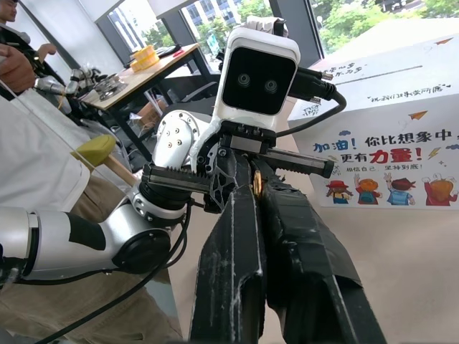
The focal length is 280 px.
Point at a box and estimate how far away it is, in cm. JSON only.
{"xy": [391, 145], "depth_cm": 27.3}
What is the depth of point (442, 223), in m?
0.29
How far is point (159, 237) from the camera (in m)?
0.31
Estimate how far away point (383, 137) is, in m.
0.27
